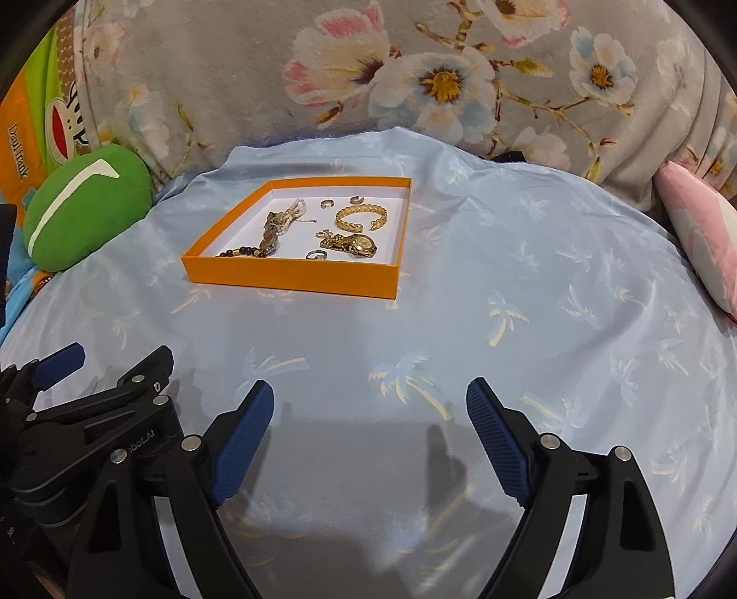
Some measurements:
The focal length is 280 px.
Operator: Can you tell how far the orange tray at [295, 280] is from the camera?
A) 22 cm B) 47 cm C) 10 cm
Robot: A)
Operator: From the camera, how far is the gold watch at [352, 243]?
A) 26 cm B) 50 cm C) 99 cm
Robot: A)
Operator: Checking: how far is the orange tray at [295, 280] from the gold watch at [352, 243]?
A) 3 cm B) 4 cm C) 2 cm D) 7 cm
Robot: D)
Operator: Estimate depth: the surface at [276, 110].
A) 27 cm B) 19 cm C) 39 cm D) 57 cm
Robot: C)
